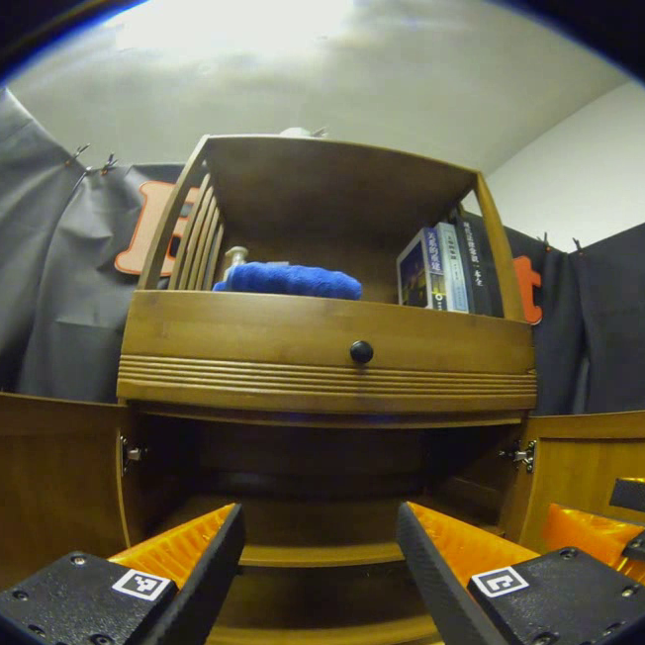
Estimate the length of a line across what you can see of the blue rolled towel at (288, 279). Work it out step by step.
Physical size ~ 17.0 cm
Opposite edges: (227, 275), (360, 284)
Apparent size = sqrt((360 - 227)**2 + (284 - 275)**2) = 133 px
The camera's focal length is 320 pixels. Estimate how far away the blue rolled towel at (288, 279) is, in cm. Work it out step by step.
Depth = focal length * physical size / apparent size = 320 * 17.0 / 133 = 40.9 cm
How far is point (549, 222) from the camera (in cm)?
88.9
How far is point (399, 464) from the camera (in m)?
0.64
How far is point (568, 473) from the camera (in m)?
0.26
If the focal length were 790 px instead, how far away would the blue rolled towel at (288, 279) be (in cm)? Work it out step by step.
Depth = focal length * physical size / apparent size = 790 * 17.0 / 133 = 101.0 cm
